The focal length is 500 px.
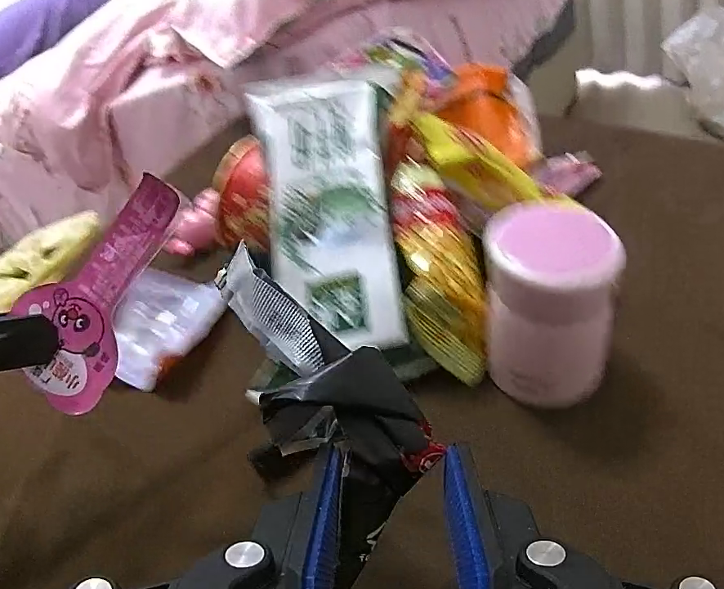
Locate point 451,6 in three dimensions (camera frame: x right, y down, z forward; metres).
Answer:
(0.130, -0.444, 0.679)

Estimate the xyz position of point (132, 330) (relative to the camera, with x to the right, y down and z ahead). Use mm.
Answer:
(-133, 19, 272)

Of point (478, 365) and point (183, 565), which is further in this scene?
point (478, 365)

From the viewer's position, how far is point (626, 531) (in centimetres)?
14.4

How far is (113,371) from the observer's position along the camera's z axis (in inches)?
7.06

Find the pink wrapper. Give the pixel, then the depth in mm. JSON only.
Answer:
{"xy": [105, 291], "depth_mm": 177}

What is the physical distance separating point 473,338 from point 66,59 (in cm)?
81.8

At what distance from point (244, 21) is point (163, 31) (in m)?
0.262

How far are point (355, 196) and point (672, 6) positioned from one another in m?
2.059

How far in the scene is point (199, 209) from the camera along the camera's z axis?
0.331 metres

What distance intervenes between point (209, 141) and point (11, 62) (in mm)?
1924

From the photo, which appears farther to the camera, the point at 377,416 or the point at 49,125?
the point at 49,125

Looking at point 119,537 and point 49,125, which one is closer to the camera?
point 119,537

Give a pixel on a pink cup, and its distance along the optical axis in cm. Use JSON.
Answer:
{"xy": [555, 307], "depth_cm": 16.3}

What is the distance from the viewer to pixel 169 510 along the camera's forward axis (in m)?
0.186

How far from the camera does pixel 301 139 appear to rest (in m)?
0.231

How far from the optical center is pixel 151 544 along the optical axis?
0.574 feet

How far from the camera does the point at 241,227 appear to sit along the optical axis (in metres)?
0.272

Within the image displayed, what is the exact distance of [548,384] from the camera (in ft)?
0.612
